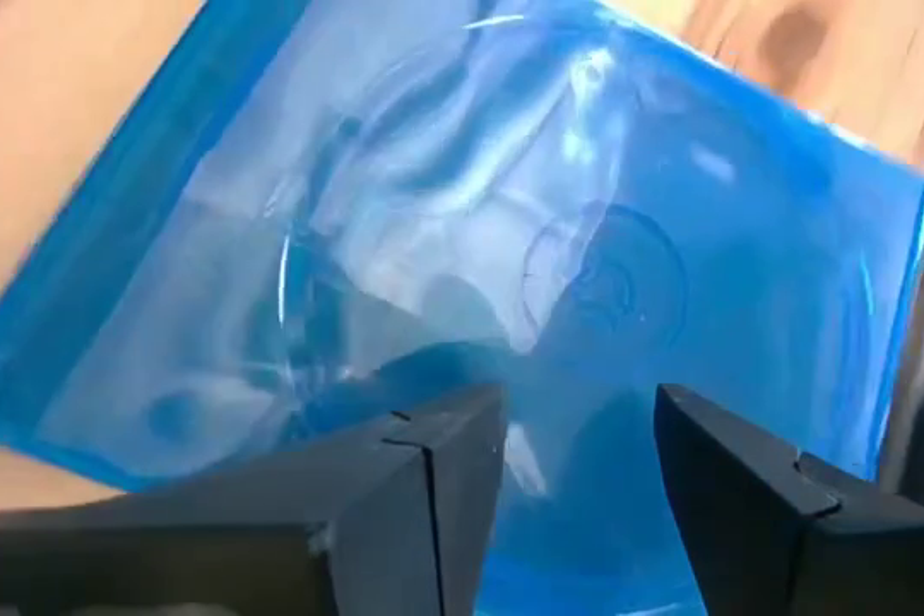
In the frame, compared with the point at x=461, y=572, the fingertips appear higher.
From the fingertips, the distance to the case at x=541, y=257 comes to 3.1 centimeters.
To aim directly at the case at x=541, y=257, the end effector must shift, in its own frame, up.
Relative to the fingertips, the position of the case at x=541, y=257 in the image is higher.
